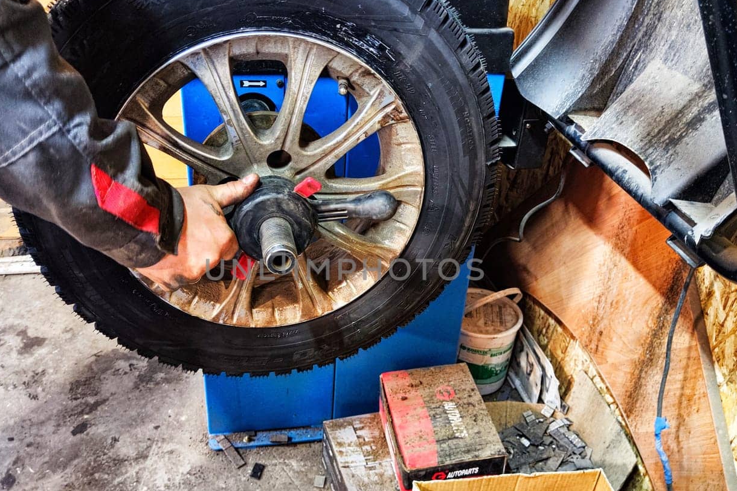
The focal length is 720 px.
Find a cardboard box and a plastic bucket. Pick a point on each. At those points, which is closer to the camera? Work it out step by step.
Cardboard box: pixel (363, 484), depth ≈ 119.1 cm
Plastic bucket: pixel (490, 335), depth ≈ 140.8 cm
Comparison: 119.1 < 140.8
Closer to the camera: cardboard box
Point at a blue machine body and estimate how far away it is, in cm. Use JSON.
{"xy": [341, 375], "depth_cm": 130.4}
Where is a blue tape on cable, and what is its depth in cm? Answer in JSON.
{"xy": [661, 448], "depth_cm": 111.5}
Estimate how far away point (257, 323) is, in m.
1.010
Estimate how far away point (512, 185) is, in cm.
160.8
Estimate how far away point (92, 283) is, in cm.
90.8
